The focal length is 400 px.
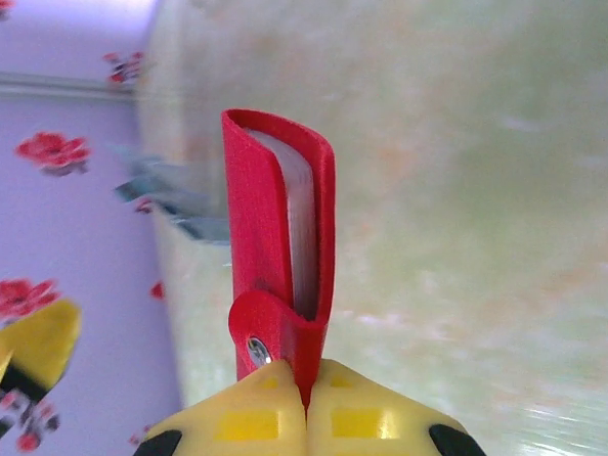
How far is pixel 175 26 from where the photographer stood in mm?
513

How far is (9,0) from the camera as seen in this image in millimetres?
537

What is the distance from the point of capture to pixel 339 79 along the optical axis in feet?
0.840

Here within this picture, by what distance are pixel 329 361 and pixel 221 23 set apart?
1.299 feet

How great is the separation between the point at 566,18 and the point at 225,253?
1.199 ft

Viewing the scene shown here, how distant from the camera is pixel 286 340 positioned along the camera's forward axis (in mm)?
87

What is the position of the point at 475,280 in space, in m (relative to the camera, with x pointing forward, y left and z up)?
(0.190, -0.081, -0.025)

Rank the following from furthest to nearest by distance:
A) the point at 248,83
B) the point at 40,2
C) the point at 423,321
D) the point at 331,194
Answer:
the point at 40,2, the point at 248,83, the point at 423,321, the point at 331,194

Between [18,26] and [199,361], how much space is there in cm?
56.7

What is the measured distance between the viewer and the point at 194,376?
0.596 meters

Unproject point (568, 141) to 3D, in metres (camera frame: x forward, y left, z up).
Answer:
(0.151, -0.100, 0.033)

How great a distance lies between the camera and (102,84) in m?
0.770

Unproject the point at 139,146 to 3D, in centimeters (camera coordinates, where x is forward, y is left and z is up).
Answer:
(74.4, 31.0, 15.4)

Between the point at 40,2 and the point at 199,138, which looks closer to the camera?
the point at 199,138

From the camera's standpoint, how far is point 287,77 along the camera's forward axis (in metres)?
0.306

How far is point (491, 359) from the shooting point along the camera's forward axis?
0.612ft

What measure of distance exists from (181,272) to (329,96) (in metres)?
0.417

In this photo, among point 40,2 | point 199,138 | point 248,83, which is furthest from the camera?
point 40,2

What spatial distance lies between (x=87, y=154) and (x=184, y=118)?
35.9 cm

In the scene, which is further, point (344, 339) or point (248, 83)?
point (248, 83)

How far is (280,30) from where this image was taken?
0.307m

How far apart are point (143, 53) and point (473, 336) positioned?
26.93 inches

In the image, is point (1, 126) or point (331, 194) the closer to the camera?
point (331, 194)
